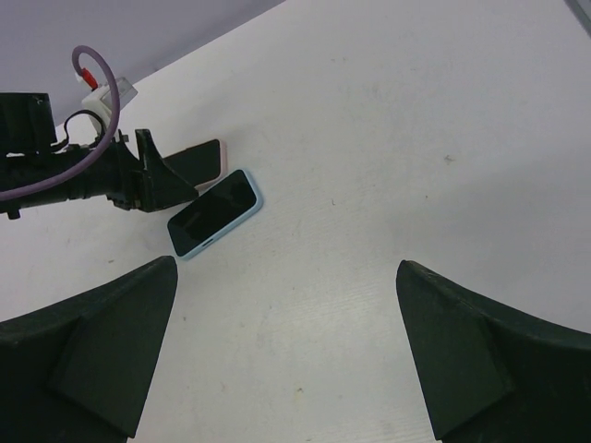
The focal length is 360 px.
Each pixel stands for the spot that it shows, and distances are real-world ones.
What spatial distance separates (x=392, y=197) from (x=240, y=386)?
289mm

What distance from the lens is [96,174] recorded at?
411 mm

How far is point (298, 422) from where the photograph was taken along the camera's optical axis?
39.5 cm

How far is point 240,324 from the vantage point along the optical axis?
18.03 inches

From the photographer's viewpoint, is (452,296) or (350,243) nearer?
(452,296)

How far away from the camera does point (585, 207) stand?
0.349 meters

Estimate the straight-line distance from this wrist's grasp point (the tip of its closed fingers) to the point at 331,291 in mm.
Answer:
287

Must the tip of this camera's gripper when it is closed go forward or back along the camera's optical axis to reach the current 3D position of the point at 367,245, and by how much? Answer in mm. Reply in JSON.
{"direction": "forward", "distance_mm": 274}

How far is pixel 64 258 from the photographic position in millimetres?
629

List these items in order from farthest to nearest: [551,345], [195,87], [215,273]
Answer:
[195,87] > [215,273] > [551,345]

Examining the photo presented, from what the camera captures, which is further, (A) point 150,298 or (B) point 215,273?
(B) point 215,273

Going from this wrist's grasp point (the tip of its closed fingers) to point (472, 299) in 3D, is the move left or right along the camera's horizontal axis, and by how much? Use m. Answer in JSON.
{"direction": "right", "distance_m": 0.052}

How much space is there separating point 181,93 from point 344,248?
1.372 feet

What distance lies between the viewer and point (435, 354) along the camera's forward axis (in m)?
0.110

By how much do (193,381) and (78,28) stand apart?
60.6 centimetres

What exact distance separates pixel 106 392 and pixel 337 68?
0.512 meters

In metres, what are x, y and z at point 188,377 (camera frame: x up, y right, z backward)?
(-0.203, -0.135, -0.465)

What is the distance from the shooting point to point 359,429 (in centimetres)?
36.9

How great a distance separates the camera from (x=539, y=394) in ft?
0.213

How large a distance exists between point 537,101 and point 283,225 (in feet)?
1.067

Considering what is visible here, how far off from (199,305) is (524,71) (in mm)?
492

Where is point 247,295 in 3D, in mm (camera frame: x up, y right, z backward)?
(-97, -60, -467)

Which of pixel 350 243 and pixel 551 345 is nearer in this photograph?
pixel 551 345

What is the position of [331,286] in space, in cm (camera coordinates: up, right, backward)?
(-7.8, 4.5, -42.6)

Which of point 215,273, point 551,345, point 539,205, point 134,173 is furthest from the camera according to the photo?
point 215,273

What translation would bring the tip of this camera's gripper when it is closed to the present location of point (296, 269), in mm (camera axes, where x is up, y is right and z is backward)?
(-41, 7, -301)

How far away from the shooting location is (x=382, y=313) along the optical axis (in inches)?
15.54
